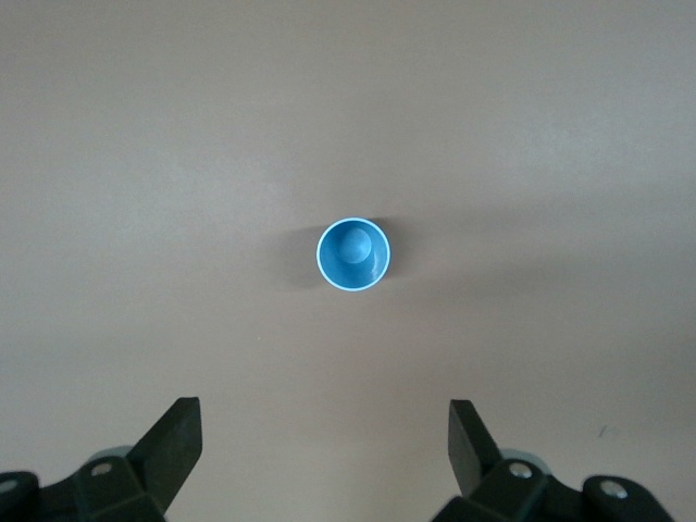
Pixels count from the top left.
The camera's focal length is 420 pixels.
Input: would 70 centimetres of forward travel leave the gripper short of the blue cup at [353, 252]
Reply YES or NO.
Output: NO.
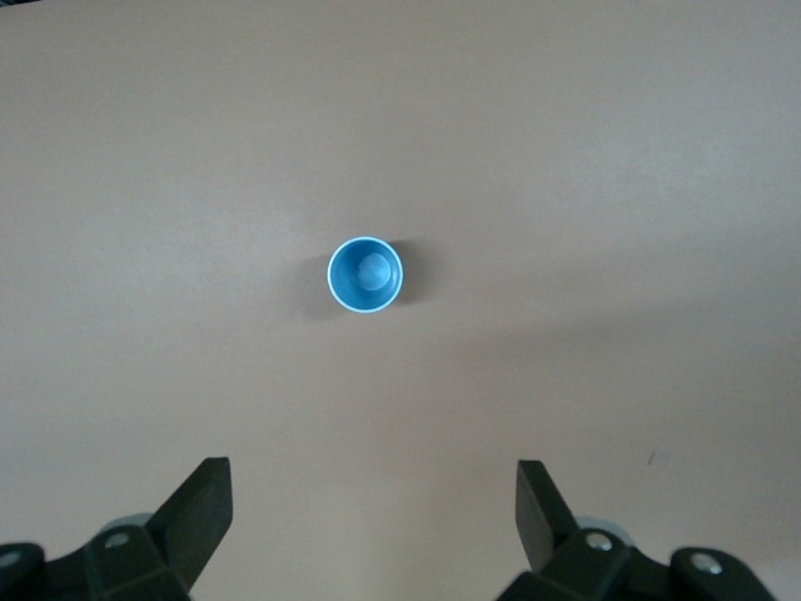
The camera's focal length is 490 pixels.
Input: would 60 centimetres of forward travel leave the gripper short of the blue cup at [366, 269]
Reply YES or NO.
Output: NO.
